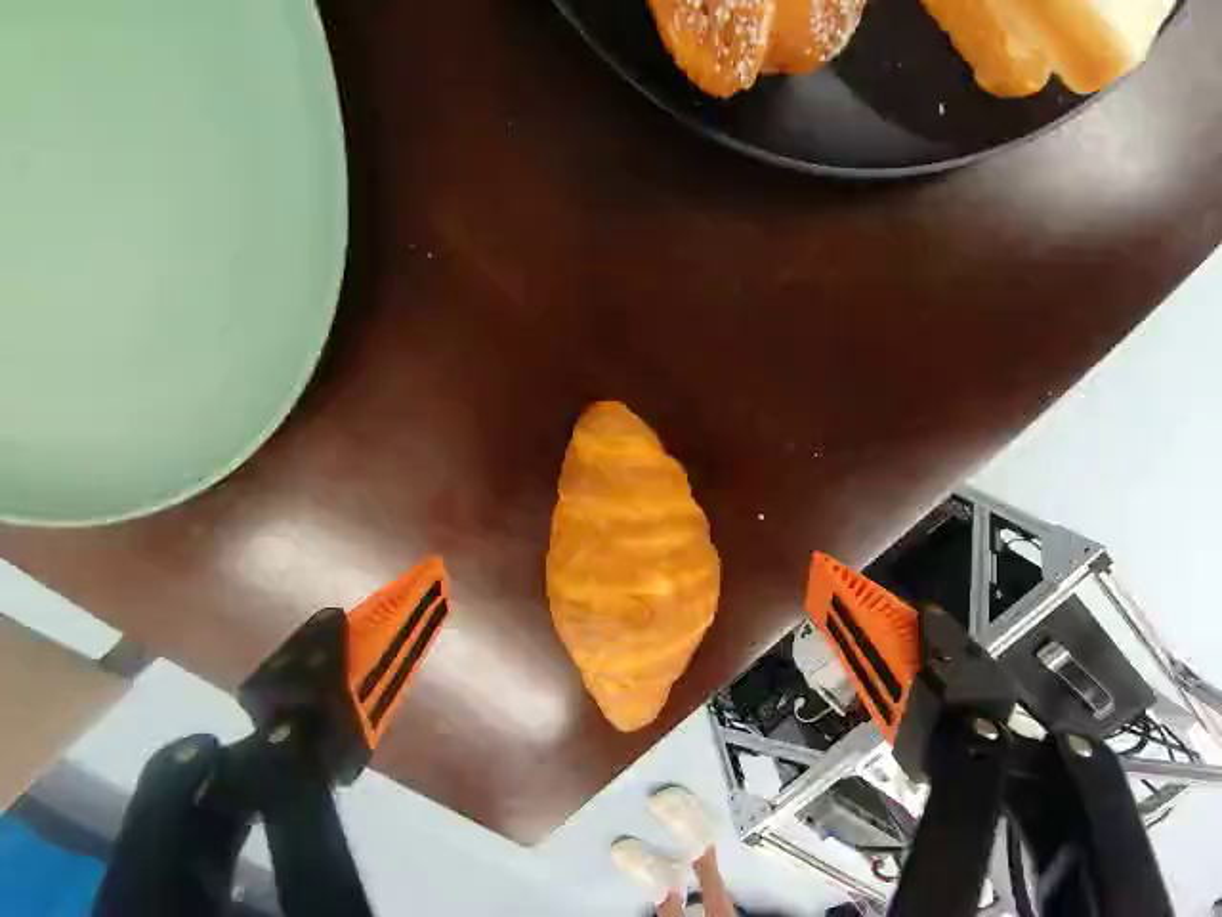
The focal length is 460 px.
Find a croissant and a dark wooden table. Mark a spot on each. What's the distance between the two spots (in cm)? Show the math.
Croissant: pixel (632, 566), depth ≈ 15.9 cm
Dark wooden table: pixel (478, 344), depth ≈ 17.2 cm
Difference across the image ≈ 10.0 cm
Depth difference = 17.2 − 15.9 = 1.3 cm
Total distance = √(difference across the image² + depth difference²) = √(10.0² + 1.3²) = 10.1 cm
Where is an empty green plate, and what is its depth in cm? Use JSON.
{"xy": [163, 249], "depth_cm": 14.7}
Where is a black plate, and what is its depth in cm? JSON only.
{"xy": [869, 144], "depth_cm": 15.2}
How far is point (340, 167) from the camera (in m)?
0.136
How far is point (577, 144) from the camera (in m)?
0.153
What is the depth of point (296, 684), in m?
0.107
